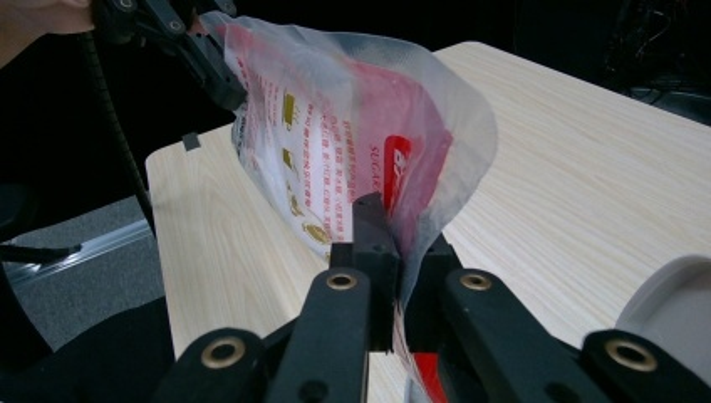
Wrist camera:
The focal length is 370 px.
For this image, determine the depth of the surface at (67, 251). 123.3 cm
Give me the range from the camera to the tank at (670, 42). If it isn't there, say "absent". absent
